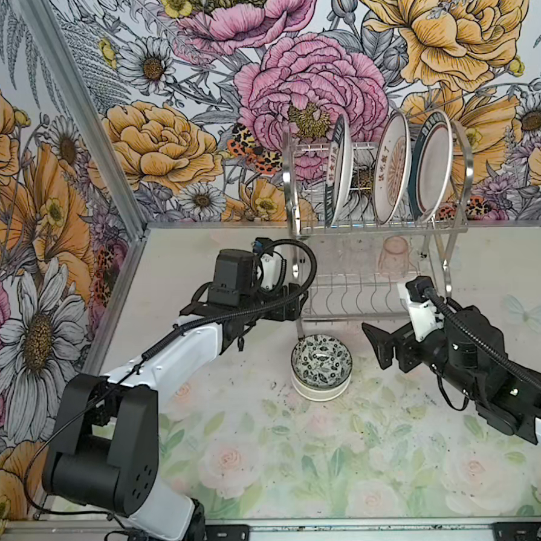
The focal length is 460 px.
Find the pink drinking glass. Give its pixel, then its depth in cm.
(391, 255), 103.1 cm
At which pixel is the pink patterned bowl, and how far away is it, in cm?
(320, 360), 92.4 cm
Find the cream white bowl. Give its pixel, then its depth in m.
(332, 393), 0.861 m
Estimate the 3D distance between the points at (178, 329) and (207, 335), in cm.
4.1
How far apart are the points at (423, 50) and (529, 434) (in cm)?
74.9
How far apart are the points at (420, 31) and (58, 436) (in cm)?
89.6
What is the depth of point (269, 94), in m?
1.00
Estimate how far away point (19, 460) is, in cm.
81.1
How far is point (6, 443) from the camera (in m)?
0.78
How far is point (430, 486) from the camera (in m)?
0.82
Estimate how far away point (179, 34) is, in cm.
90.9
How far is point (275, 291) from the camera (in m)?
0.82
